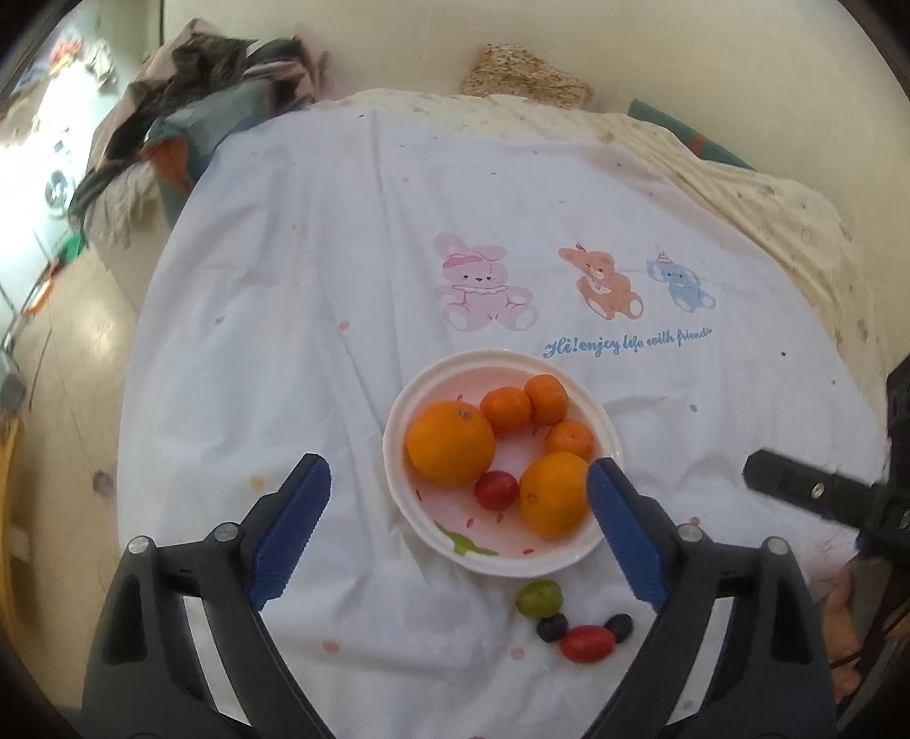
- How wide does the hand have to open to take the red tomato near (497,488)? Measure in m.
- 0.031 metres, roughly.
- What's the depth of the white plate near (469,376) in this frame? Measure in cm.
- Depth: 31.1 centimetres.
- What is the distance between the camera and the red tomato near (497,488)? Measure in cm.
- Somewhere near 24.1 centimetres.
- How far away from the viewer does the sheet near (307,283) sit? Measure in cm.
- I'd estimate 34.1 centimetres.
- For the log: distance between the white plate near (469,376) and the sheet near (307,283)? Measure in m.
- Somewhere around 0.197 metres.
